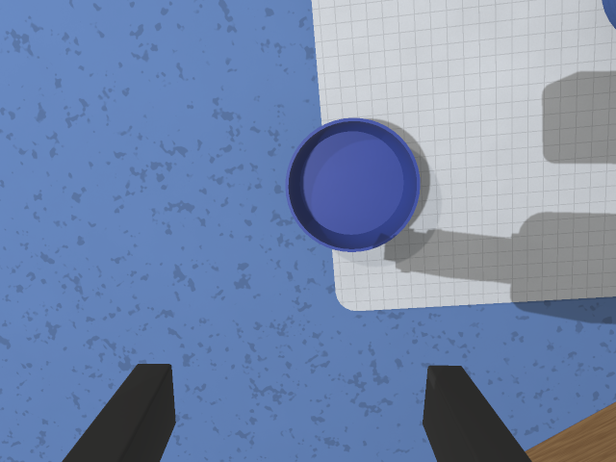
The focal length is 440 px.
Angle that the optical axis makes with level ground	78°
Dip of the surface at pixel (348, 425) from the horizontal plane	0°
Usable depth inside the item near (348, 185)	0.017 metres
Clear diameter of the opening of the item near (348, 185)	0.070 metres
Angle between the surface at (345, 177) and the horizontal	0°
